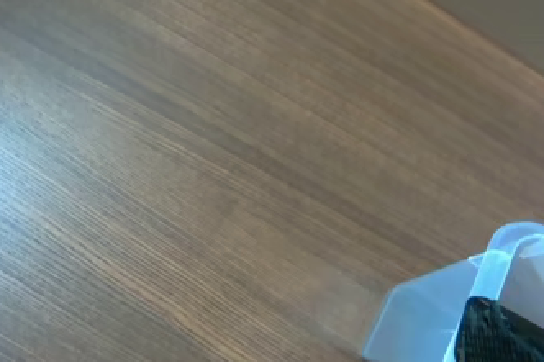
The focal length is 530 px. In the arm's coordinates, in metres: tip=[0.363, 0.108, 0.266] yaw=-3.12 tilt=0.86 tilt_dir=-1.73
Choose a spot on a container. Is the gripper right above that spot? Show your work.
Container: at (530, 272)
Spot straight below the gripper: (118, 341)
Gap right in the picture ~ 0.229 m
Gap up in the picture ~ 0.038 m
Picture right, in the arm's axes = (cos(yaw), sin(yaw)) = (cos(-3.12), sin(-3.12)) = (-1.000, -0.022)
Picture up, in the arm's axes = (-sin(yaw), cos(yaw)) = (0.022, -1.000)
Move = gap right * picture right + gap up * picture up = 0.229 * (-1.000, -0.022) + 0.038 * (0.022, -1.000) = (-0.228, -0.043) m
Goal = tip + move = (0.363, 0.108) + (-0.228, -0.043) = (0.135, 0.065) m
Distance to move = sqrt((-0.228)**2 + (-0.043)**2) = 0.232 m
Lined up (within 0.02 m)? 0.232 >= 0.02, so no
